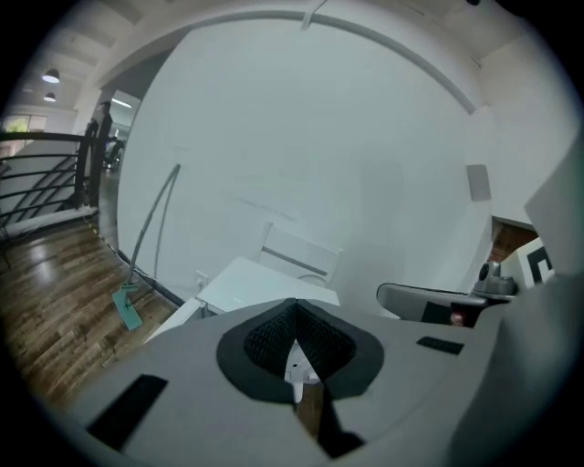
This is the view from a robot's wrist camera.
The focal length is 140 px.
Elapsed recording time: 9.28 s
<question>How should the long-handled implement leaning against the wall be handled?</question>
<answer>It should be grasped firmly by its long handle and lifted away from the wall carefully so that it does not slip or fall.</answer>
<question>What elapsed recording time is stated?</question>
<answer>The stated elapsed recording time is 9.28 s.</answer>
<question>Find the distance between the surface at (380, 259) and the camera. Roughly is fine.</question>
<answer>Estimated at 0.58 metres.</answer>
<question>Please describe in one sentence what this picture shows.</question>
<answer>The picture is a wide-angle view of an indoor space with a large white wall, a wooden floor, a dark railing on the left, white furniture near the centre, and a teal-headed implement with a long handle leaning against the wall.</answer>
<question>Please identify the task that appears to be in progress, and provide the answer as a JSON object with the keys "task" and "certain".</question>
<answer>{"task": "unclear; the gripper appears to be positioned above or near a white surface in an indoor space", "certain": false}</answer>
